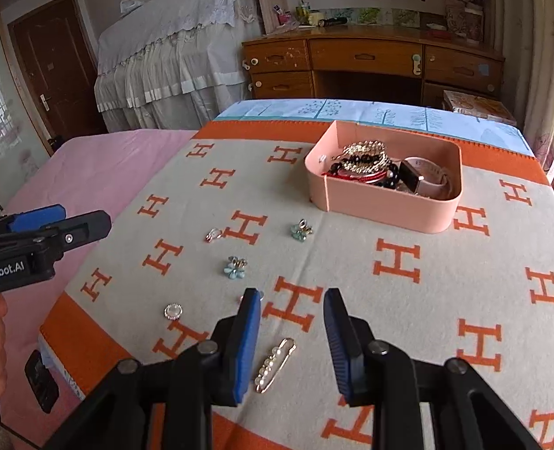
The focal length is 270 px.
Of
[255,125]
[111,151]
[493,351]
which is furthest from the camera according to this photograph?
[111,151]

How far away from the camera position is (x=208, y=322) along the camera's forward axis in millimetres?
235

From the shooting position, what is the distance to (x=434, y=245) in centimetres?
23.8

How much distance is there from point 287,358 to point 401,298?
110mm

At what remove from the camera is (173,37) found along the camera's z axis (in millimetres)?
1180

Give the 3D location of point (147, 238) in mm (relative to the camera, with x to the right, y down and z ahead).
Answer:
(-176, 18, 335)

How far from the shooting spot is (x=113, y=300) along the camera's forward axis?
27.3 cm

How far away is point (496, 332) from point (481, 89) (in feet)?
3.466

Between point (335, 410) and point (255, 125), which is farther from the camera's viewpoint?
point (255, 125)

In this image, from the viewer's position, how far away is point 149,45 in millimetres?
1282

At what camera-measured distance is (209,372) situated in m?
0.069

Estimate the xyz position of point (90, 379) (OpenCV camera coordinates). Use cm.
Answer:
(-20.4, 16.5, 20.3)

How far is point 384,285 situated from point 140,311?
9.90 inches

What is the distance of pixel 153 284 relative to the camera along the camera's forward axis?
0.915 ft

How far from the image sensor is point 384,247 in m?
0.252

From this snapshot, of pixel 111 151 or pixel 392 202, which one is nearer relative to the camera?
pixel 392 202

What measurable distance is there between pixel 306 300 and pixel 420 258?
0.385ft

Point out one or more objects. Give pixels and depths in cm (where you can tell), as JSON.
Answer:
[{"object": "round brooch", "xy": [172, 311], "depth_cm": 24.8}, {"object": "red-stone ring", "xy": [213, 234]}, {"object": "pearl pin", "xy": [274, 365], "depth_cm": 19.6}, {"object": "wooden desk", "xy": [370, 64], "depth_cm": 92.3}, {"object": "pink tray", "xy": [436, 215], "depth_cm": 23.0}, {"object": "H-pattern blanket", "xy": [422, 319], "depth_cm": 19.3}]
